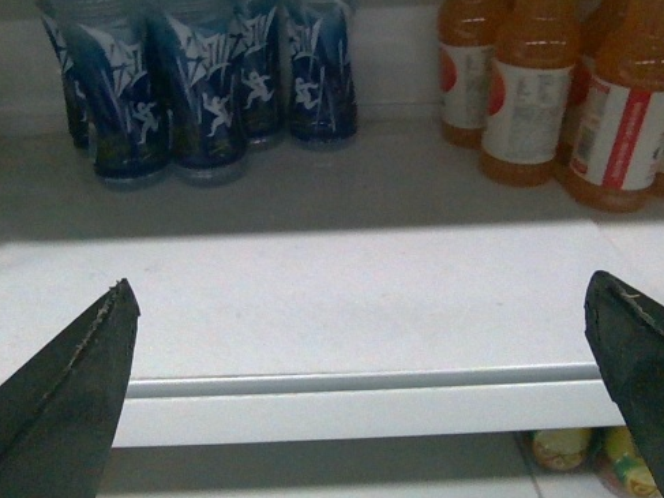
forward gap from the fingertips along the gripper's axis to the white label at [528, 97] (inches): 13.1
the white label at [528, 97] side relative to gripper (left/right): right
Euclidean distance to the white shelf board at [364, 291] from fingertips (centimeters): 26.9
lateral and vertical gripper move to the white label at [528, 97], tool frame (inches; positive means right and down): (6.5, 3.5)
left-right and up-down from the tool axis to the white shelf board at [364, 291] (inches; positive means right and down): (1.1, 6.9)
